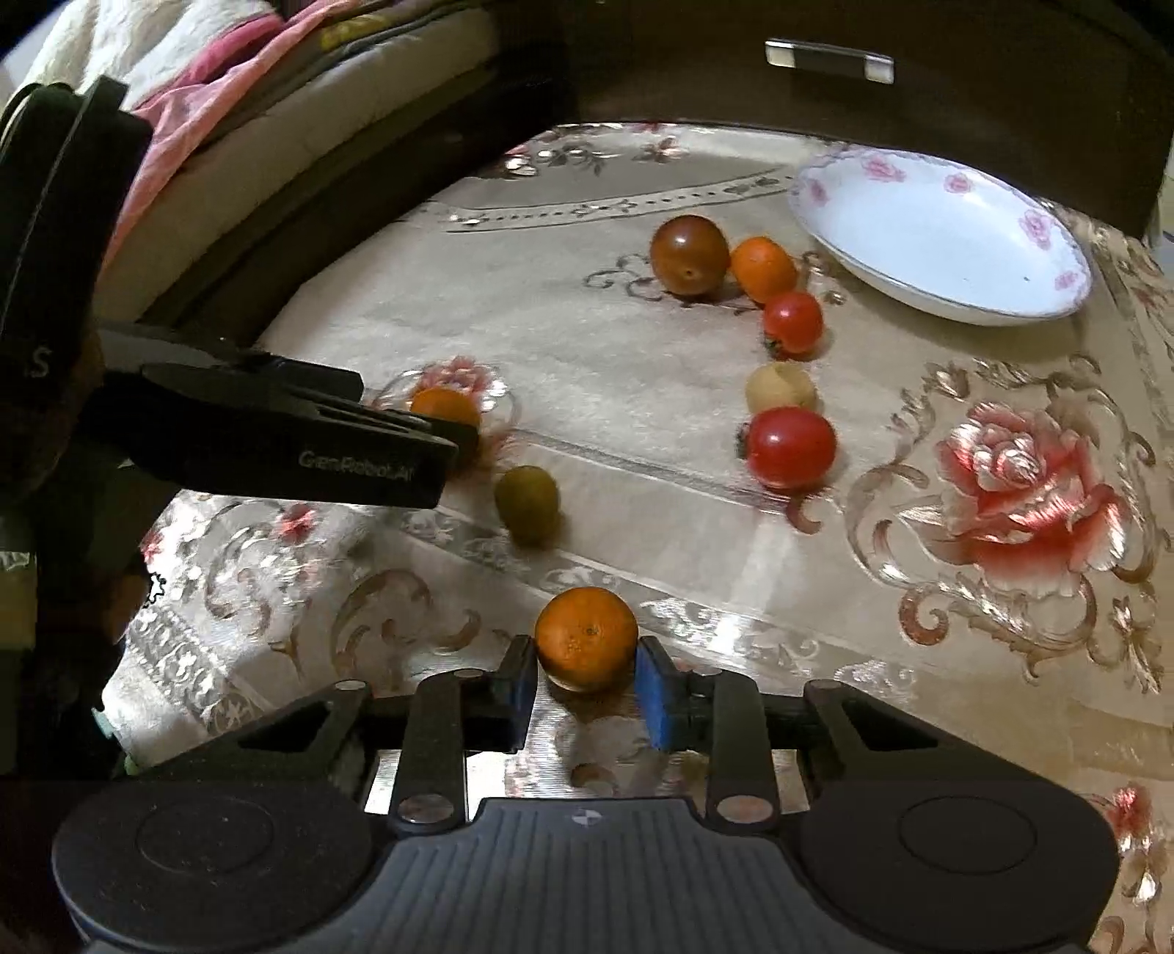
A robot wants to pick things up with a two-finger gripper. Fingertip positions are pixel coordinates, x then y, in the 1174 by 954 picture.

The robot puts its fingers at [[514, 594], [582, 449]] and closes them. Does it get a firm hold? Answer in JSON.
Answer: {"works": true}

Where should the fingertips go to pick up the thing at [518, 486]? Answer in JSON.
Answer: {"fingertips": [[537, 446], [544, 590]]}

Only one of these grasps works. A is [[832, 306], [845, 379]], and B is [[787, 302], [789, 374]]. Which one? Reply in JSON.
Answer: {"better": "B", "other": "slips"}

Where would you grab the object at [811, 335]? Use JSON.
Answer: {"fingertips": [[751, 310], [834, 363]]}

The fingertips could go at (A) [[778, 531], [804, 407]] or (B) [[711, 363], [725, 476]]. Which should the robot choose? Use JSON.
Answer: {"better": "A", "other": "slips"}

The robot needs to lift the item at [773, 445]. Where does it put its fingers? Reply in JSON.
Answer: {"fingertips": [[770, 403], [799, 534]]}

